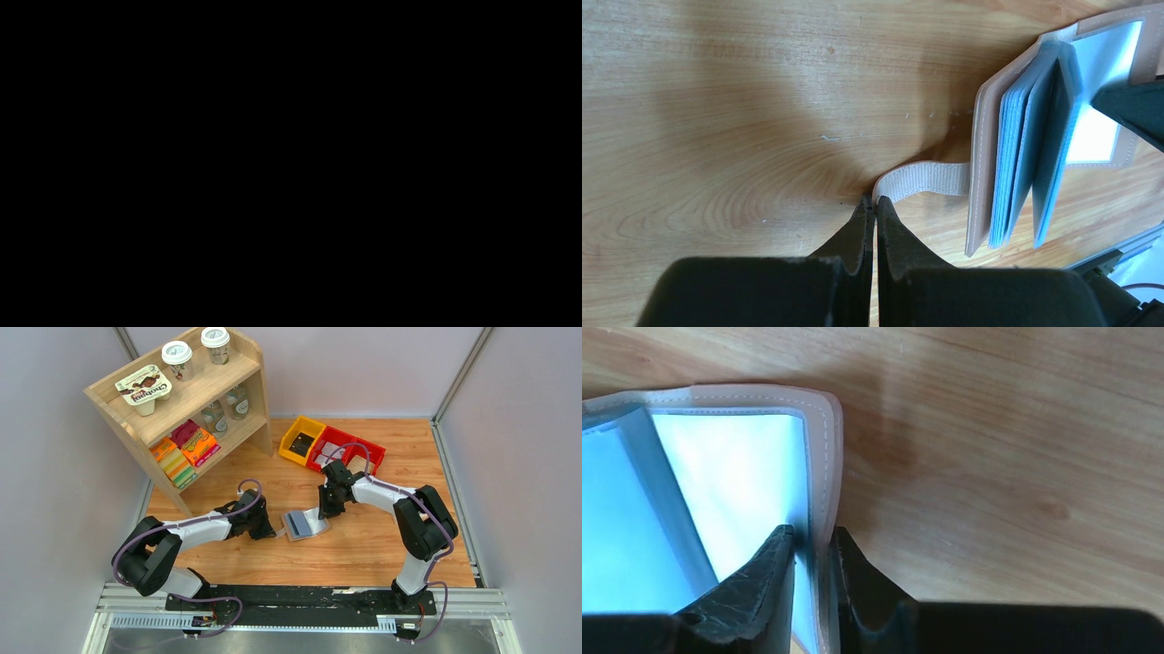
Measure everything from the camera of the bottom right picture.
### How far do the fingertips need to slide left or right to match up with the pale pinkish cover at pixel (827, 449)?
About 0.011 m to the right, I think.

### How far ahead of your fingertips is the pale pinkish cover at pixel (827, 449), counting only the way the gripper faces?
0.012 m.

